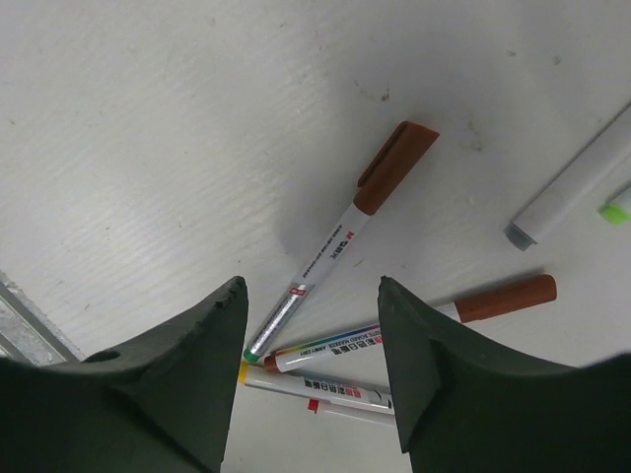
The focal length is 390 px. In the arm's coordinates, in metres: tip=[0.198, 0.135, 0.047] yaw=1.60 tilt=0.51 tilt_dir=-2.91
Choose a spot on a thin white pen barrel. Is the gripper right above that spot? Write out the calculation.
Thin white pen barrel: pixel (353, 219)
Spot straight below the gripper: (321, 252)
Error right in the picture ~ 0.014 m
Error up in the picture ~ 0.017 m
Picture right, in the arm's axes = (cos(yaw), sin(yaw)) = (cos(1.60), sin(1.60)) = (-0.029, 1.000)
Picture up, in the arm's axes = (-sin(yaw), cos(yaw)) = (-1.000, -0.029)
Move = error right * picture right + error up * picture up = 0.014 * (-0.029, 1.000) + 0.017 * (-1.000, -0.029) = (-0.017, 0.014) m
Target = tip + move = (0.198, 0.135) + (-0.017, 0.014) = (0.181, 0.149) m
Distance to move = sqrt((-0.017)**2 + 0.014**2) = 0.022 m
Lined up (within 0.02 m)? 0.022 >= 0.02, so no
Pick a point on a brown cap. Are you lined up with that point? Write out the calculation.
Brown cap: pixel (410, 140)
Spot straight below the gripper: (321, 252)
Error right in the picture ~ 0.035 m
Error up in the picture ~ 0.052 m
Picture right, in the arm's axes = (cos(yaw), sin(yaw)) = (cos(1.60), sin(1.60)) = (-0.029, 1.000)
Picture up, in the arm's axes = (-sin(yaw), cos(yaw)) = (-1.000, -0.029)
Move = error right * picture right + error up * picture up = 0.035 * (-0.029, 1.000) + 0.052 * (-1.000, -0.029) = (-0.053, 0.033) m
Target = tip + move = (0.198, 0.135) + (-0.053, 0.033) = (0.145, 0.168) m
Distance to move = sqrt((-0.053)**2 + 0.033**2) = 0.062 m
Lined up (within 0.02 m)? 0.062 >= 0.02, so no
